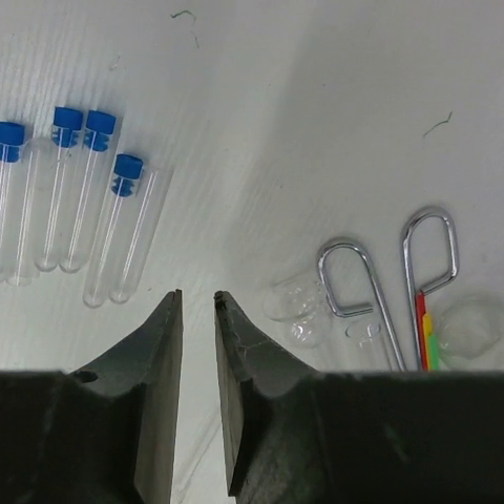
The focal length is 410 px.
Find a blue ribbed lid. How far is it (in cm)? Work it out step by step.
Location: (127, 165)
Edge pixels: (116, 164), (142, 169)
Size in pixels = √((142 − 116)² + (169 − 164)²) = 26 px
Physical size ≈ 1.2 cm
Depth = focal length × physical size / size in pixels = 410 × 1.2 / 26 = 18.9 cm
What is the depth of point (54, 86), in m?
0.191
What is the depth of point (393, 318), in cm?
24.3
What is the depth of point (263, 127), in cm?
20.1
